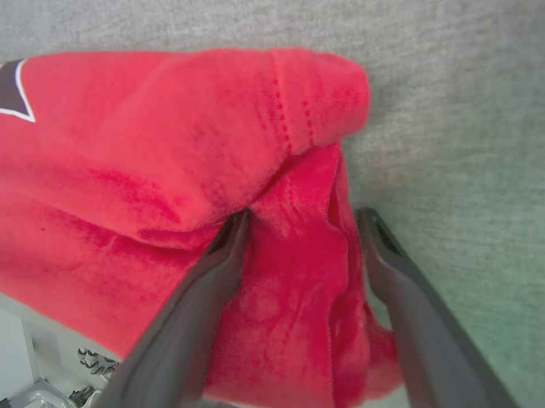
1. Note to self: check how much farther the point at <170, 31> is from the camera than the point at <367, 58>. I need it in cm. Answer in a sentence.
I'd say 2.9 cm.
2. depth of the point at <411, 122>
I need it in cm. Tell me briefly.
Roughly 8.2 cm from the viewpoint.
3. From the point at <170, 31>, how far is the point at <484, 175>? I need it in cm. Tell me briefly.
Roughly 12.4 cm.
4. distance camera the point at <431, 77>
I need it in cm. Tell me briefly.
Estimated at 7.6 cm.
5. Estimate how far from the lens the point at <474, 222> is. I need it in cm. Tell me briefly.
Approximately 8.0 cm.
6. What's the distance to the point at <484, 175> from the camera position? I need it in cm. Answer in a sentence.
It's roughly 7.5 cm from the lens.
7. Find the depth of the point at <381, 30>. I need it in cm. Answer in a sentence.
Its depth is about 7.8 cm.
